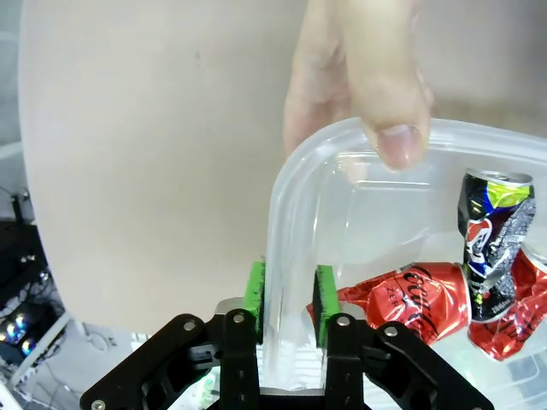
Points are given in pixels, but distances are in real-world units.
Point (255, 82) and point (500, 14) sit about 34.6 cm from each other.
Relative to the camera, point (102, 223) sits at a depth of 41.2 cm.
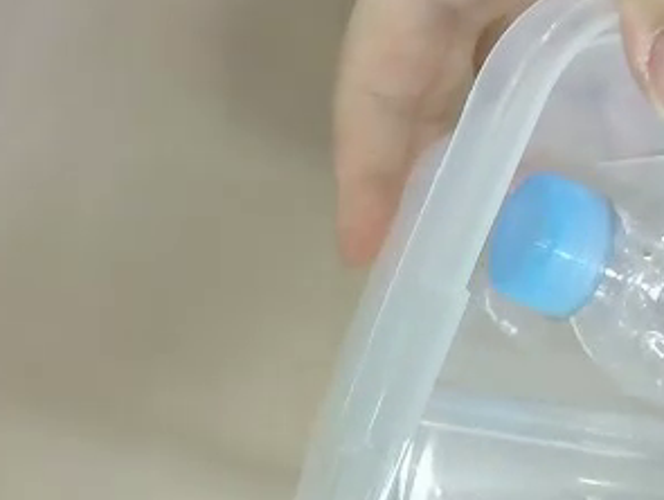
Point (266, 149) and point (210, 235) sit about 4.3 cm from each other.
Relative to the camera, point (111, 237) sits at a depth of 33.0 cm.
